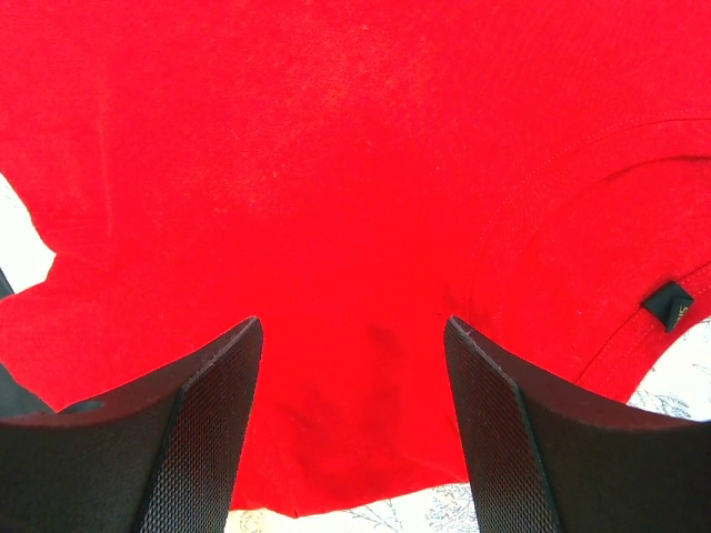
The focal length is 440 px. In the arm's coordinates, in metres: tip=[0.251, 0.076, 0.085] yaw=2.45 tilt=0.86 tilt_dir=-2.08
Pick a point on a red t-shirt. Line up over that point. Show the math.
Red t-shirt: pixel (351, 172)
Spot straight below the gripper: (383, 304)
Error right in the image ≈ -0.016 m
Error up in the image ≈ 0.067 m
Image right, in the arm's axes = (cos(yaw), sin(yaw)) = (cos(2.45), sin(2.45)) = (-0.770, 0.638)
Image up, in the arm's axes = (-sin(yaw), cos(yaw)) = (-0.638, -0.770)
Move = error right × image right + error up × image up = -0.016 × (-0.770, 0.638) + 0.067 × (-0.638, -0.770) = (-0.030, -0.062) m
New position = tip + move = (0.251, 0.076) + (-0.030, -0.062) = (0.221, 0.014) m
Length of the move = √((-0.030)² + (-0.062)²) = 0.069 m
Lined up before moving (within 0.02 m)? 0.069 ≥ 0.02, so no
